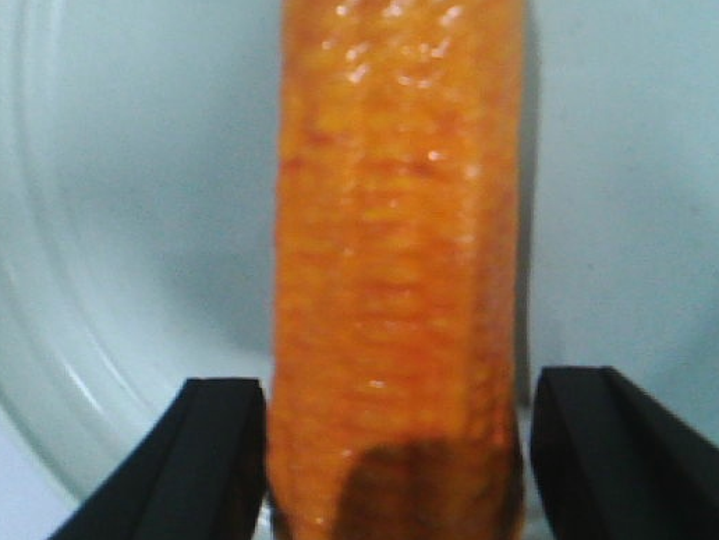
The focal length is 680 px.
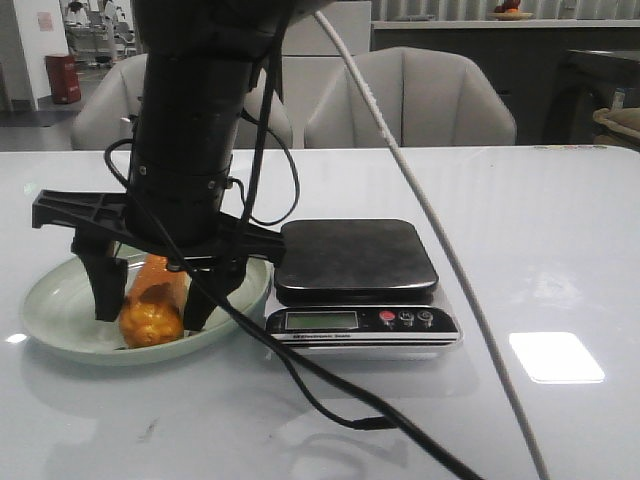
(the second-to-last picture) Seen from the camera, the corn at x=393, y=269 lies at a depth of 92 millimetres.
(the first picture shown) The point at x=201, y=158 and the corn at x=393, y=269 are 68 millimetres apart.
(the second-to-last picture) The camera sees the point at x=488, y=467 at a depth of 98 millimetres.
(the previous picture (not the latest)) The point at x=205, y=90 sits 139 millimetres from the camera.
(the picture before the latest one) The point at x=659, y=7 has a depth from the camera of 111 millimetres.
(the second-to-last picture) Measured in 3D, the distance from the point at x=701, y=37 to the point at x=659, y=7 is 8 millimetres.
